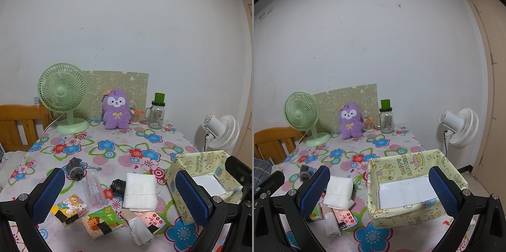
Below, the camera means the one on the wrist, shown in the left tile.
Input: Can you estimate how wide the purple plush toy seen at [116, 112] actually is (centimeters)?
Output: 14.4 cm, roughly.
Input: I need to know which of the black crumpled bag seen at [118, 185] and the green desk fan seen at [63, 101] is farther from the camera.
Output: the green desk fan
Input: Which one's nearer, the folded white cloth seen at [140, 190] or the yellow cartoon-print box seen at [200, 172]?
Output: The folded white cloth, by the look of it.
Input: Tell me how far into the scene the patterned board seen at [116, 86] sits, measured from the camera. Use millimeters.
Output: Looks like 719 mm.
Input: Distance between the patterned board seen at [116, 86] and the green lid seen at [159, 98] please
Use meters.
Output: My estimate is 0.251 m.
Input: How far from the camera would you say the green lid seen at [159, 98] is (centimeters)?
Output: Depth: 63.5 cm.
